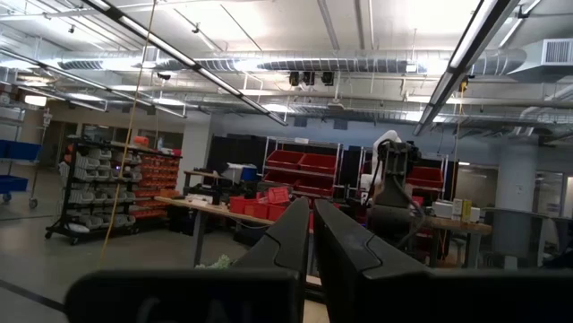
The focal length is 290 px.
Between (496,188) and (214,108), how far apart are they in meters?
4.866

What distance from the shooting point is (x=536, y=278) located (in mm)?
37

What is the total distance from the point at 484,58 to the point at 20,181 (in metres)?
6.563

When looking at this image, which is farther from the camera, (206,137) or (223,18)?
(206,137)

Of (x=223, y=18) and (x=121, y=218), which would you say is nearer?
(x=223, y=18)

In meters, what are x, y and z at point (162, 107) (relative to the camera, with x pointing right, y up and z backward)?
(-2.392, 1.079, -5.483)

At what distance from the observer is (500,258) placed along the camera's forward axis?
228.8 cm

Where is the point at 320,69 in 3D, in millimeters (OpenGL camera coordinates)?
(413, 1200, -3682)

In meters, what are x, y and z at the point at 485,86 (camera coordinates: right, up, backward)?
(2.618, 1.027, -3.808)

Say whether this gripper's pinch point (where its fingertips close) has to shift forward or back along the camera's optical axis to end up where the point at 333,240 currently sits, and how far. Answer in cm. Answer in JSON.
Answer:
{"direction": "back", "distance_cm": 3.2}

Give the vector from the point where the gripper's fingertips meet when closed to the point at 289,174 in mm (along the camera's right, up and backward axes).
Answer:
(7, -136, -4262)

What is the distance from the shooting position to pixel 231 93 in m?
4.852

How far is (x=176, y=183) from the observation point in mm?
5163

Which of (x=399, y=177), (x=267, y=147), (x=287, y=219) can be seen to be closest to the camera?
(x=287, y=219)

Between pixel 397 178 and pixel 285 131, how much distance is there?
4.722 m

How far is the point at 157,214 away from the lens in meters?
4.753

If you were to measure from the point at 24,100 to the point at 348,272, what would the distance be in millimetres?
6861

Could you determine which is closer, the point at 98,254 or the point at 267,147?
the point at 98,254

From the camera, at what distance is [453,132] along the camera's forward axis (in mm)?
4668

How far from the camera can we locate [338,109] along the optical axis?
4870mm

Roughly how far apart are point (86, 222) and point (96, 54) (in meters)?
2.502

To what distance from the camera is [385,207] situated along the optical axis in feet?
1.640

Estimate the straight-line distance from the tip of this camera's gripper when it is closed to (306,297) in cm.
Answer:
71.0

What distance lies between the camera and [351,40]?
3.414 meters

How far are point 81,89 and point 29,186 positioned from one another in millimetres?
1876

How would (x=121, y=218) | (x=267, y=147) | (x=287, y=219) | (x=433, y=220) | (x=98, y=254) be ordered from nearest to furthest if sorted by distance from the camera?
(x=287, y=219) → (x=433, y=220) → (x=98, y=254) → (x=121, y=218) → (x=267, y=147)

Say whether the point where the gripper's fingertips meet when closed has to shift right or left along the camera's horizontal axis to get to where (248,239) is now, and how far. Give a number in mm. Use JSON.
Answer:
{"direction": "left", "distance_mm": 487}
